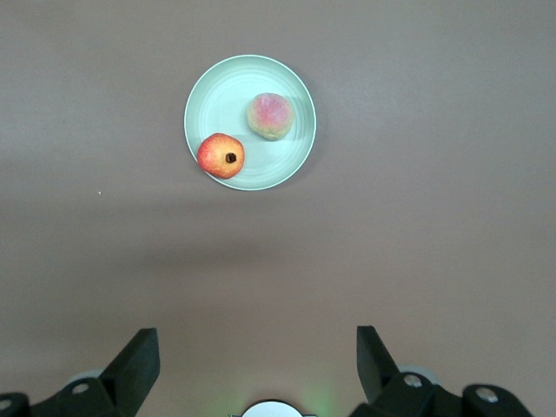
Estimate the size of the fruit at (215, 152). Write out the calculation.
Physical span ≈ 7.4 cm
Edges: (200, 145), (242, 166)
Span in pixels = √((242 − 200)² + (166 − 145)²) = 47 px
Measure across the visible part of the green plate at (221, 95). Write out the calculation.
Physical span ≈ 22.7 cm
Edges: (250, 55), (250, 189)
Span in pixels = 189 − 55 = 134 px
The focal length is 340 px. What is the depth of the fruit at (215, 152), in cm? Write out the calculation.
Depth = focal length × physical span / span in pixels = 340 × 7.4 / 47 = 53.5 cm
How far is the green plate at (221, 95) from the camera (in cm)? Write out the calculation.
Depth = focal length × physical span / span in pixels = 340 × 22.7 / 134 = 57.6 cm
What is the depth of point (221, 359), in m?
0.687
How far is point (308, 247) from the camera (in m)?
0.633
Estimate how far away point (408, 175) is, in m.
0.599
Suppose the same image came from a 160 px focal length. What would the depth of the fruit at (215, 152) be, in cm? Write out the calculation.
Depth = focal length × physical span / span in pixels = 160 × 7.4 / 47 = 25.2 cm
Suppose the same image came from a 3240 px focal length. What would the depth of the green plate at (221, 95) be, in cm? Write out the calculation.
Depth = focal length × physical span / span in pixels = 3240 × 22.7 / 134 = 548.9 cm
